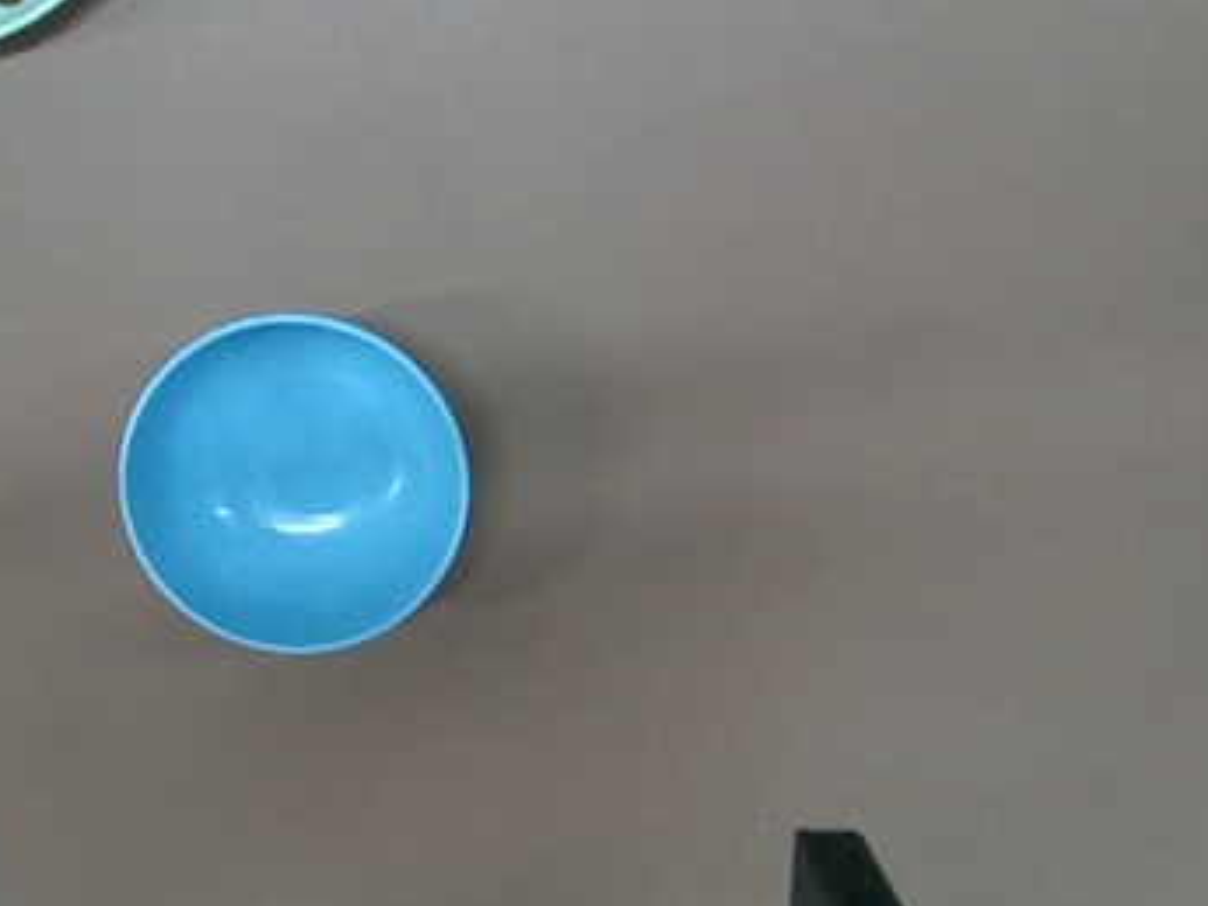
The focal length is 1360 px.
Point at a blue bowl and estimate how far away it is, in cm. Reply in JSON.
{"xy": [299, 480], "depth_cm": 56.7}
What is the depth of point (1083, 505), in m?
0.582
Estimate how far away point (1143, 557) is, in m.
0.586
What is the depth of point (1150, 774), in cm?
60.3
